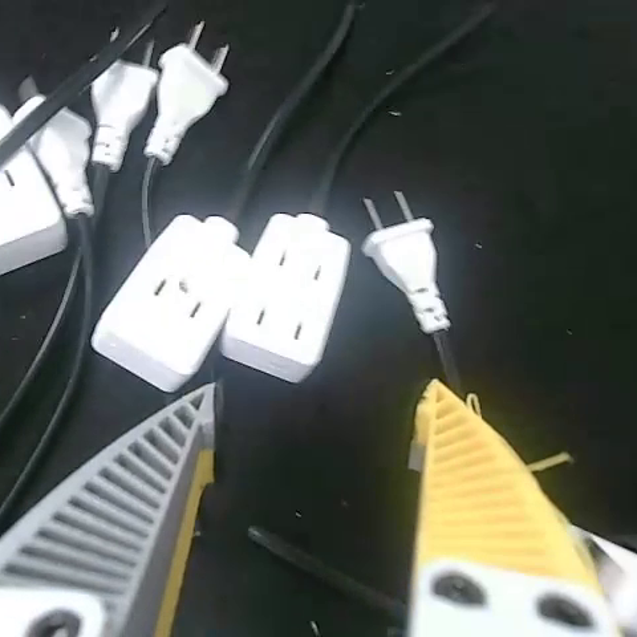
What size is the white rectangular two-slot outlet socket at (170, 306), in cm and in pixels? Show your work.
True span ≈ 5.8 cm
Edge pixels: (131, 372), (224, 219)
Span in pixels = sqrt((224 - 131)^2 + (372 - 219)^2) = 179 px
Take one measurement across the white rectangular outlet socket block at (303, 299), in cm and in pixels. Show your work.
True span ≈ 2.9 cm
Edge pixels: (247, 278), (335, 311)
Span in pixels = sqrt((335 - 247)^2 + (311 - 278)^2) = 94 px
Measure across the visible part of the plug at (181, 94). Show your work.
True span ≈ 2.0 cm
Edge pixels: (161, 78), (205, 113)
Span in pixels = sqrt((205 - 161)^2 + (113 - 78)^2) = 56 px
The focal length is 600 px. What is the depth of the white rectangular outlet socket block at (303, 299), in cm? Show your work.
Depth = focal length * true span / span in pixels = 600 * 2.9 / 94 = 18.5 cm
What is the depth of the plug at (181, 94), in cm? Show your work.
Depth = focal length * true span / span in pixels = 600 * 2.0 / 56 = 21.4 cm
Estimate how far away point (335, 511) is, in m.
0.184
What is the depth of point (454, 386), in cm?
20.4
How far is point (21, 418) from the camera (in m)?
0.179
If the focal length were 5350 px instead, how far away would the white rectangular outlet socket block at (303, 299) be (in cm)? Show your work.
Depth = focal length * true span / span in pixels = 5350 * 2.9 / 94 = 165.1 cm
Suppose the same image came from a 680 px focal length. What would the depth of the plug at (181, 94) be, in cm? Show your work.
Depth = focal length * true span / span in pixels = 680 * 2.0 / 56 = 24.3 cm
